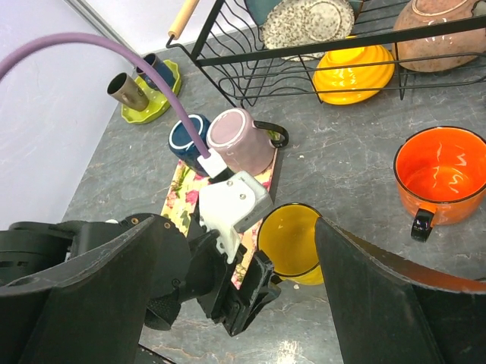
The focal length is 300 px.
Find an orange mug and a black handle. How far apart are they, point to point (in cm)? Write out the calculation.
Orange mug: at (439, 164), depth ≈ 35.7 cm
Black handle: at (422, 223), depth ≈ 29.4 cm
Gap across the image ≈ 8.6 cm
Depth gap = 35.7 - 29.4 = 6.3 cm
Distance = √(gap across the image² + depth gap²) = √(8.6² + 6.3²) = 10.7 cm
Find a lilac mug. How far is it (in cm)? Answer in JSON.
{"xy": [241, 140], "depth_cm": 44.0}
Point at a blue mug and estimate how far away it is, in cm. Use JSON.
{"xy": [181, 144], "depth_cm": 49.8}
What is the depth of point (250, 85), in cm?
61.5
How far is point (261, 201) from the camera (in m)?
0.246
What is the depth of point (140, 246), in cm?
11.8
